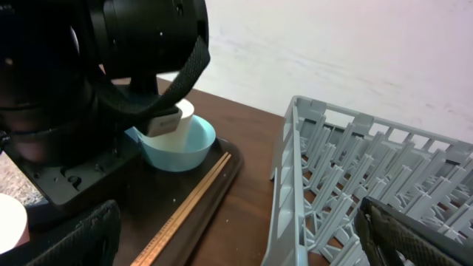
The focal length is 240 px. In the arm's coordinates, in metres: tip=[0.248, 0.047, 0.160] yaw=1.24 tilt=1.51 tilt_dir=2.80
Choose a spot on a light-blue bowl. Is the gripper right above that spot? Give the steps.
Light-blue bowl: pixel (185, 144)
Spot straight below the gripper: below the picture
Gap right in the picture ≈ -0.052 m
Gap up in the picture ≈ 0.232 m
Picture right, in the arm's axes = (cos(yaw), sin(yaw)) = (cos(1.24), sin(1.24)) = (0.325, 0.946)
Picture up, in the arm's axes = (-sin(yaw), cos(yaw)) = (-0.946, 0.325)
Move = gap right × picture right + gap up × picture up = -0.052 × (0.325, 0.946) + 0.232 × (-0.946, 0.325) = (-0.236, 0.026) m
New position = tip + move = (0.248, 0.047) + (-0.236, 0.026) = (0.012, 0.073) m
Distance to move = √((-0.236)² + 0.026²) = 0.237 m
Lined up (within 0.02 m)? 0.237 ≥ 0.02, so no
